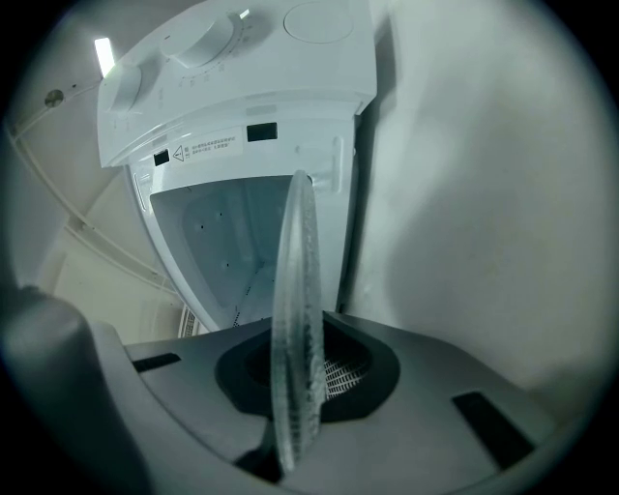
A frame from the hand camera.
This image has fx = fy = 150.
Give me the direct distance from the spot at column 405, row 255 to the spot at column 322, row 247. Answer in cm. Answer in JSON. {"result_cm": 7}
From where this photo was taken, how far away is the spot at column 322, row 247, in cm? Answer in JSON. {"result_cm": 13}
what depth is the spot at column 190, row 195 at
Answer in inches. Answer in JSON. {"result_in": 6}
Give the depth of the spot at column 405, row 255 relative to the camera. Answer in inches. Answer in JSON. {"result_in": 3}
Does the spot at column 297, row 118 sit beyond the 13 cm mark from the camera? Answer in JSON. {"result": false}
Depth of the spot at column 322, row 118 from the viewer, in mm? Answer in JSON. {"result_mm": 80}
